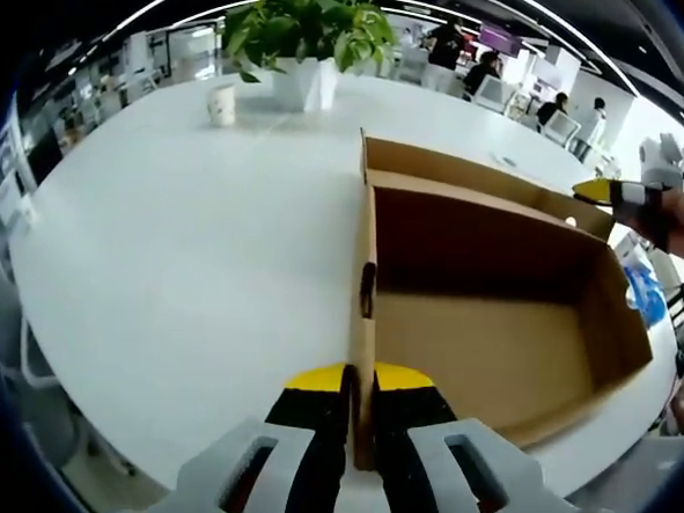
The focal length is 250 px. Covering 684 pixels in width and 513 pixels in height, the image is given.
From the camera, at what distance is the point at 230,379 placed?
15.1cm

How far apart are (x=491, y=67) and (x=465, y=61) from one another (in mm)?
308

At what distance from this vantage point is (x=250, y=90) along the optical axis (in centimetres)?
59.3

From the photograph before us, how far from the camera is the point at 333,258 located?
0.225m

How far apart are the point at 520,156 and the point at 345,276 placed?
0.580 metres

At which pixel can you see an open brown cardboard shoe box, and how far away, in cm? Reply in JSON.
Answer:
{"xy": [492, 350], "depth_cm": 16.0}

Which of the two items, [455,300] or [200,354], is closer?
[200,354]

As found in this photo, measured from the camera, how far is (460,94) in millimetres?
2097

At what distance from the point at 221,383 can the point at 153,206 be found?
25.8 cm

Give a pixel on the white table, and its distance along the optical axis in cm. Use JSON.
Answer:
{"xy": [191, 257], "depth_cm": 21.4}

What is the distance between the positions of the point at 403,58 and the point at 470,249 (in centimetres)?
310.8

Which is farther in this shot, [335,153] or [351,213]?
[335,153]

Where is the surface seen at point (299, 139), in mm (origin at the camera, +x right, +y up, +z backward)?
(-74, 193, -371)

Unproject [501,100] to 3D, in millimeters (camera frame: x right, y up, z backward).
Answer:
(1686, 1708, -1822)

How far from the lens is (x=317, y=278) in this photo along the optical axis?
21.1 centimetres

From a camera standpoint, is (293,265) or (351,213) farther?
(351,213)

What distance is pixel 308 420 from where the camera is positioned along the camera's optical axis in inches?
2.65

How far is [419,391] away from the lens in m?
0.078

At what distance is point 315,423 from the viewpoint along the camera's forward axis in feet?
0.217

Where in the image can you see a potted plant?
[307, 31]

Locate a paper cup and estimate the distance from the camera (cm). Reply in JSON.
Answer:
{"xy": [220, 103], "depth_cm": 36.7}
